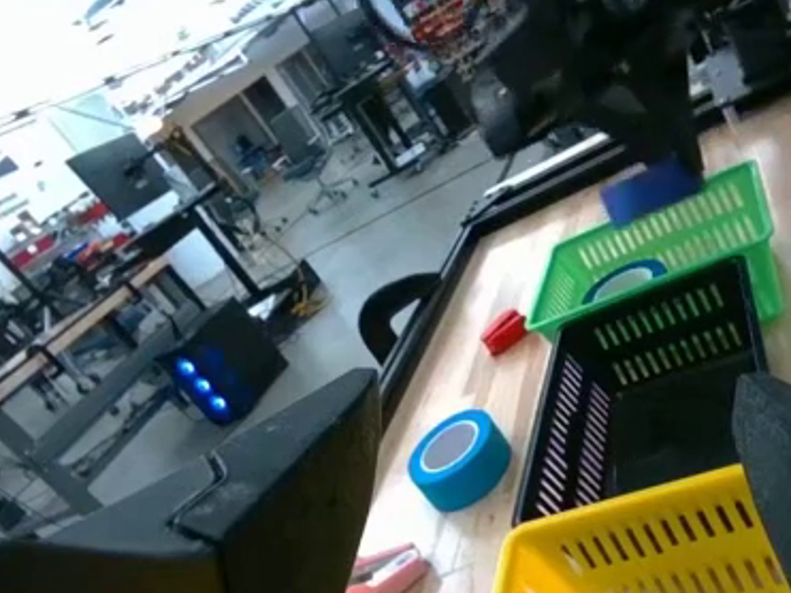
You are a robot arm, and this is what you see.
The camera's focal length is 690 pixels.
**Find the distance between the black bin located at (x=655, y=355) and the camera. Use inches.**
Its depth is about 15.7 in.

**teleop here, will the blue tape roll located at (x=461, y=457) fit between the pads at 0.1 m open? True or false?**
true

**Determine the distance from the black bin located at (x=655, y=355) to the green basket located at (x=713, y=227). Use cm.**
approx 11.7 cm

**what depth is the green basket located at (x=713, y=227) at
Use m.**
Approximately 0.464 m.

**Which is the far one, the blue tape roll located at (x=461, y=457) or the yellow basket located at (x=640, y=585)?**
That would be the blue tape roll.

